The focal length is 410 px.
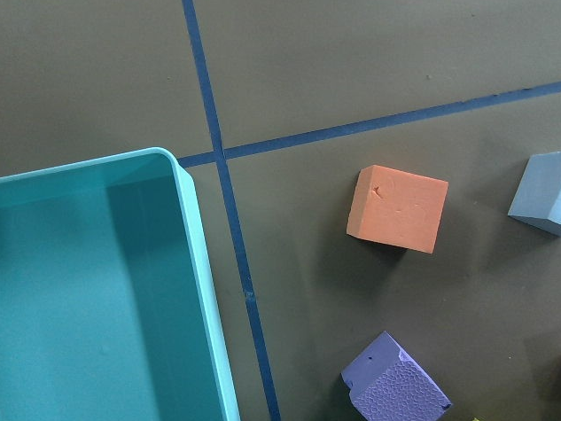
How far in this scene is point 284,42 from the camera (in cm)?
38.2

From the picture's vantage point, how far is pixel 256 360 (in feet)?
1.277

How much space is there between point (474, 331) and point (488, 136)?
18.7 centimetres

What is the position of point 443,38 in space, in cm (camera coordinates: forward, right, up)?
(38.6, 15.3, 16.1)

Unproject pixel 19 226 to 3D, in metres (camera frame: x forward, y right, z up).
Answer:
(0.377, -0.239, -0.015)

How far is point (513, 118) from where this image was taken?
1.280ft

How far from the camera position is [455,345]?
39.5 centimetres

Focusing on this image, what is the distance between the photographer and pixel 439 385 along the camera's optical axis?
39.5 cm

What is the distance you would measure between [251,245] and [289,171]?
78 mm

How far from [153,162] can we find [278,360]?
0.710 ft

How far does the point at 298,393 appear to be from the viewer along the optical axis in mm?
392

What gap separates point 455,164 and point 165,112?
0.276 meters

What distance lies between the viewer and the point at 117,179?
0.353 m

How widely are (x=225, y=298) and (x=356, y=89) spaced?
9.10 inches

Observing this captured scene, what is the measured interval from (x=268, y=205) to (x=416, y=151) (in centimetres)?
14.8

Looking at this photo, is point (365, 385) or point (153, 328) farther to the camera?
point (153, 328)

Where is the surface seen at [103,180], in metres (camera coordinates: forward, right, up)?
(0.346, -0.149, 0.025)

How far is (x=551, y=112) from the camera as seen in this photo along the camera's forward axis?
39.1 centimetres

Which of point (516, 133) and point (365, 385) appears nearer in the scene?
point (365, 385)

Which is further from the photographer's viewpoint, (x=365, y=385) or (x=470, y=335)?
(x=470, y=335)

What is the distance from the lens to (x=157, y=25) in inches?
14.89
